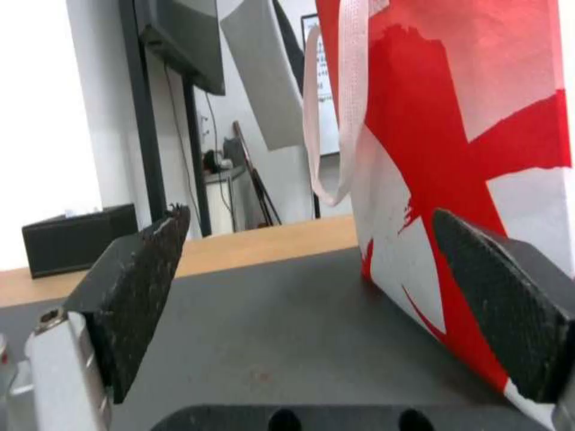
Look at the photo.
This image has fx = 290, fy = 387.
The range from the camera to the bag at (x=455, y=137) is 192 millimetres.
The camera sees the surface at (x=123, y=45) at a depth of 947 millimetres.
The surface at (x=448, y=90) sits 189 millimetres from the camera.
The surface at (x=433, y=193) and the bag at (x=455, y=137) are 34 millimetres apart.
In terms of distance to the camera, between the surface at (x=67, y=35) and the surface at (x=414, y=36) the larger belongs to the surface at (x=67, y=35).
Measured from the camera, the closer of the surface at (x=433, y=193) and the surface at (x=504, y=140) is the surface at (x=504, y=140).
